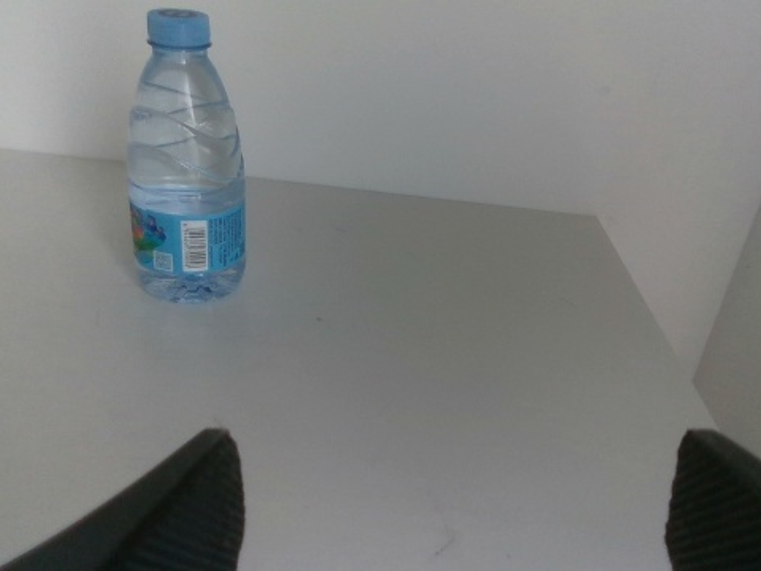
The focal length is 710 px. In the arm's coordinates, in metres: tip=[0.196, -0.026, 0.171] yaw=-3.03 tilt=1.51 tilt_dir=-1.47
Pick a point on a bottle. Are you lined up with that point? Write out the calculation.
Bottle: at (186, 159)
Where the gripper would land if it went straight down: below the picture
Error right in the picture ~ -0.137 m
Error up in the picture ~ 0.302 m
Picture right, in the arm's axes = (cos(yaw), sin(yaw)) = (cos(-3.03), sin(-3.03)) = (-0.994, -0.111)
Picture up, in the arm's axes = (-sin(yaw), cos(yaw)) = (0.111, -0.994)
Move = error right * picture right + error up * picture up = -0.137 * (-0.994, -0.111) + 0.302 * (0.111, -0.994) = (0.170, -0.285) m
New position = tip + move = (0.196, -0.026) + (0.170, -0.285) = (0.366, -0.311) m
Distance to move = sqrt(0.170**2 + (-0.285)**2) = 0.332 m
Lined up (within 0.02 m)? 0.332 >= 0.02, so no
